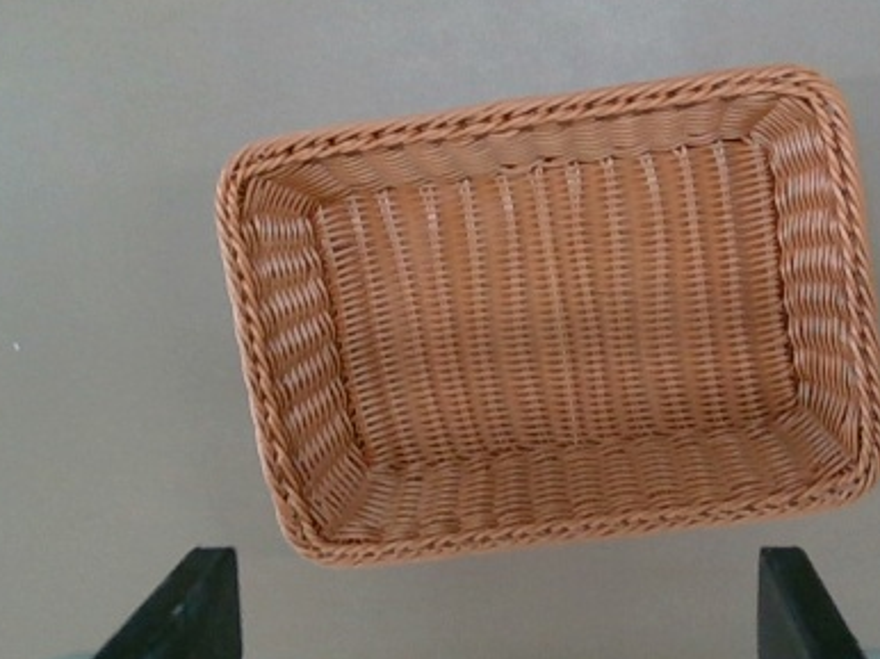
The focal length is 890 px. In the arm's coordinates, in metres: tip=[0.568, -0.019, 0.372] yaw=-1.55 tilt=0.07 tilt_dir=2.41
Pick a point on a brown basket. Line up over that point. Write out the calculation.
Brown basket: at (573, 315)
Going straight down, the gripper lands at: (567, 253)
Offset right in the picture ≈ 0.003 m
Offset up in the picture ≈ -0.038 m
Picture right, in the arm's axes = (cos(yaw), sin(yaw)) = (cos(-1.55), sin(-1.55)) = (0.021, -1.000)
Picture up, in the arm's axes = (-sin(yaw), cos(yaw)) = (1.000, 0.021)
Move = offset right × picture right + offset up × picture up = 0.003 × (0.021, -1.000) + (-0.038) × (1.000, 0.021) = (-0.038, -0.004) m
Goal = tip + move = (0.568, -0.019) + (-0.038, -0.004) = (0.530, -0.023) m
Length of the move = √((-0.038)² + (-0.004)²) = 0.038 m
Lined up before moving (within 0.02 m)? 0.038 ≥ 0.02, so no
